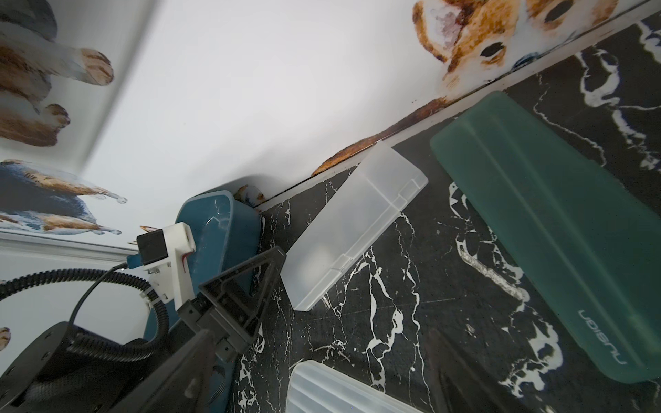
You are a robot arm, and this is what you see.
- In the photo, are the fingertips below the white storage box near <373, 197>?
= yes
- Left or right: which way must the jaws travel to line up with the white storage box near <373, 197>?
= right
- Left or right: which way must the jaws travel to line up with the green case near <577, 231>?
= right
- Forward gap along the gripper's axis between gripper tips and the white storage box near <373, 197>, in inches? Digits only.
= 6.8
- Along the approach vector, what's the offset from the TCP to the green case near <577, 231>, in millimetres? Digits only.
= 70
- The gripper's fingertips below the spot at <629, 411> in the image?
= no
